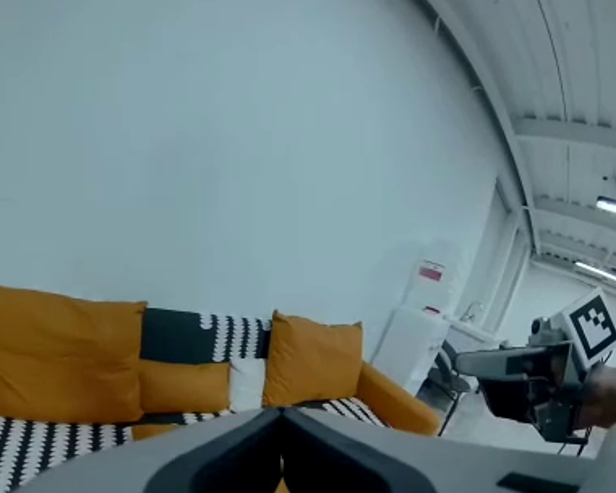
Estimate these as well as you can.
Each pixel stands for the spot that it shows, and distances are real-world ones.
distance from the point at <325, 231> to the point at <365, 184> is roughly 340 mm
The 3D distance between the point at <125, 291> and the point at <177, 210> comes to 336 mm.
With the point at <125, 291> set to zero depth, the point at <325, 231> sits at 457 mm.
The point at <284, 396> lies at a distance from the point at <491, 182> of about 2832 mm.
Measured from the camera, the point at <365, 184> is 1249 mm away.
